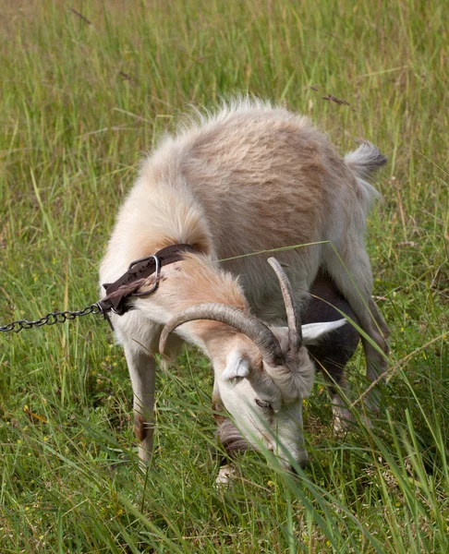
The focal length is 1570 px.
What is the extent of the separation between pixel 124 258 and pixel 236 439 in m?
1.15

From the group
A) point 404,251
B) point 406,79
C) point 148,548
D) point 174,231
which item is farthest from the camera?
point 406,79

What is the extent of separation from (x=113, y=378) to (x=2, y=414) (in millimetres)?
712

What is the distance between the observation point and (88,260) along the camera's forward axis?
1026 centimetres

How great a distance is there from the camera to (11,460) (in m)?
7.32

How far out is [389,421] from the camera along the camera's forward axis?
17.4 feet

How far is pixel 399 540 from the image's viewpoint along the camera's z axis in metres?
4.75

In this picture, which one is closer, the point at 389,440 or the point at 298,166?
the point at 389,440

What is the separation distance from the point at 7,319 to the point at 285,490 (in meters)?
4.26

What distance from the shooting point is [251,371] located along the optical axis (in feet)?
19.9

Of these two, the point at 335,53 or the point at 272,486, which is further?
the point at 335,53

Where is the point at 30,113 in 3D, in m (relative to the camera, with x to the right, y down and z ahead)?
(-1.57, -1.32, 12.69)

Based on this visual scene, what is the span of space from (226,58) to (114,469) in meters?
6.62

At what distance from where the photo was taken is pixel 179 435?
733 cm

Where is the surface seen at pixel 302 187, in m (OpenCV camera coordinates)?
(0.44, -0.51, 8.92)

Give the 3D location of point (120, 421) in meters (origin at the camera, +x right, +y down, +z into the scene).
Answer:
(-0.56, 0.77, 8.41)

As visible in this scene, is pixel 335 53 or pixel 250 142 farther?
pixel 335 53

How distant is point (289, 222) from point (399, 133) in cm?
347

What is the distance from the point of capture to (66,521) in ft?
20.3

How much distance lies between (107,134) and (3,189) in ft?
3.87

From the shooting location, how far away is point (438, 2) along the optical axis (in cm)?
1360

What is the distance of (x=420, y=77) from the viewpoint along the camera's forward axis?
1239cm

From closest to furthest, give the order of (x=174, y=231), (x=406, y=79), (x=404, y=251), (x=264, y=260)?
(x=174, y=231)
(x=264, y=260)
(x=404, y=251)
(x=406, y=79)
